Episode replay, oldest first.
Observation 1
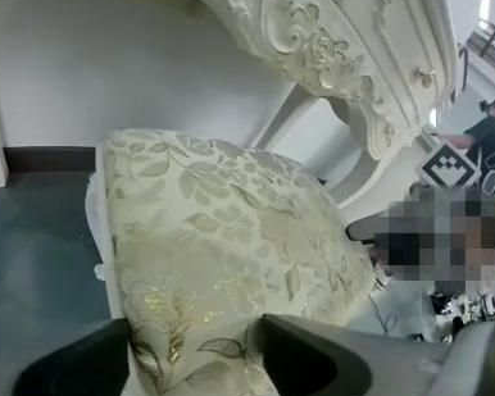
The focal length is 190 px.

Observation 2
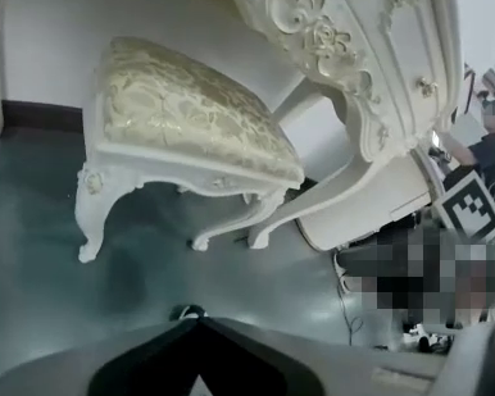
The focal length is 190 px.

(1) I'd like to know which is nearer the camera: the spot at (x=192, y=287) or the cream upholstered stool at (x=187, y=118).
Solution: The cream upholstered stool at (x=187, y=118), by the look of it.
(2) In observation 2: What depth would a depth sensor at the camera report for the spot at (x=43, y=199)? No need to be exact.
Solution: The spot at (x=43, y=199) sits about 32 centimetres away.
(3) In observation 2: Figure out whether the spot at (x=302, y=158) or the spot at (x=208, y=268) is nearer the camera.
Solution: Pretty sure it's the spot at (x=208, y=268).
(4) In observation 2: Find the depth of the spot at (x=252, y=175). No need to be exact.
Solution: It's 28 centimetres away.
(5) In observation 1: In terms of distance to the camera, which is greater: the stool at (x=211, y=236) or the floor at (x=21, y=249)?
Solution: The floor.
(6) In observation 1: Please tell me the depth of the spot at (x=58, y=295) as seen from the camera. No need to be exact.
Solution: About 27 centimetres from the camera.
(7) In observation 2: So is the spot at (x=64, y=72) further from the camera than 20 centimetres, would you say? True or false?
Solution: True.
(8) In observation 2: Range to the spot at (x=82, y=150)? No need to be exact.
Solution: Approximately 48 centimetres.
